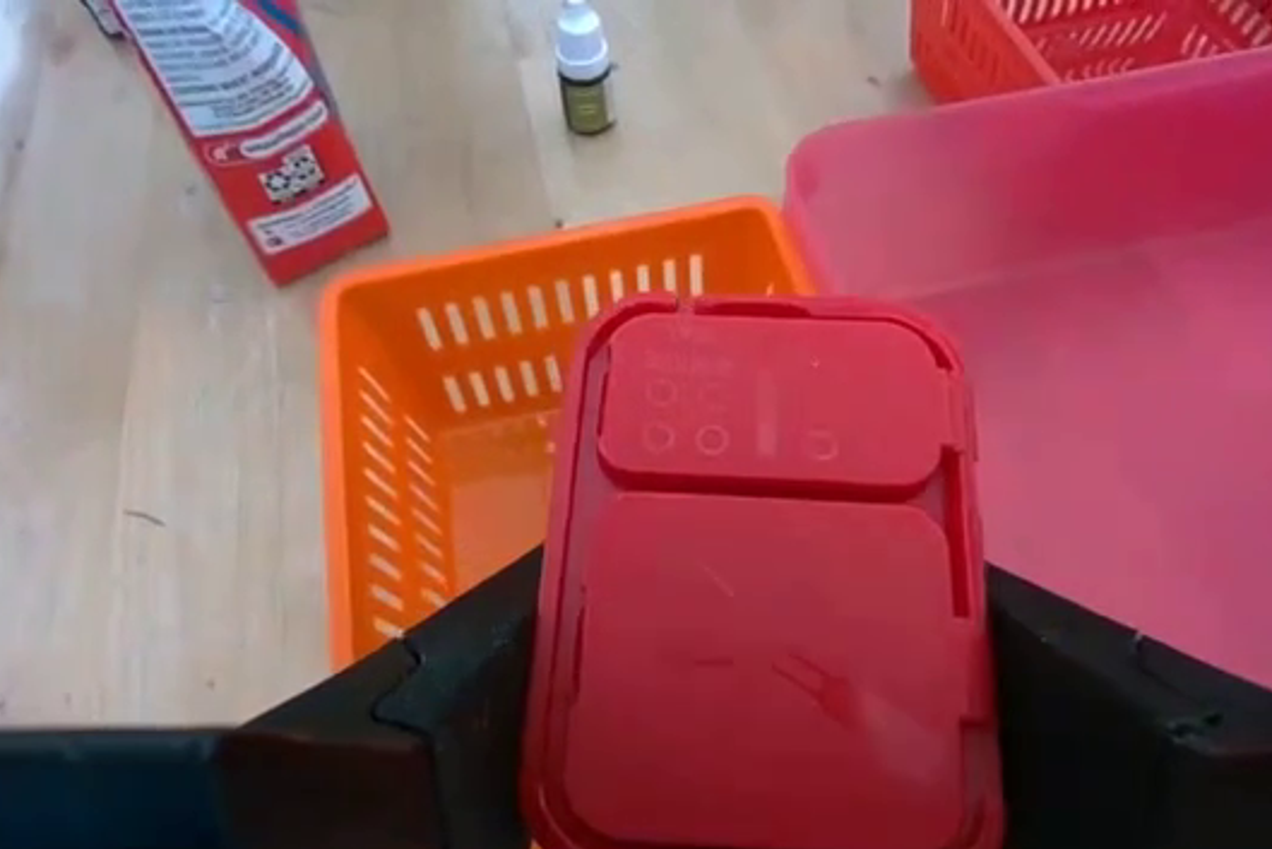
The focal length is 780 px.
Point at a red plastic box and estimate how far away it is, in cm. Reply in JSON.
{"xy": [765, 729], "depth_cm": 7.7}
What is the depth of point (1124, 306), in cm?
24.4
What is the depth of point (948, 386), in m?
0.089
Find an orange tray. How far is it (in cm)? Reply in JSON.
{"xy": [450, 328], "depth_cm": 20.0}
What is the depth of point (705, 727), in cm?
7.7
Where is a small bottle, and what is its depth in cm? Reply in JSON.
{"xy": [585, 63], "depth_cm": 26.3}
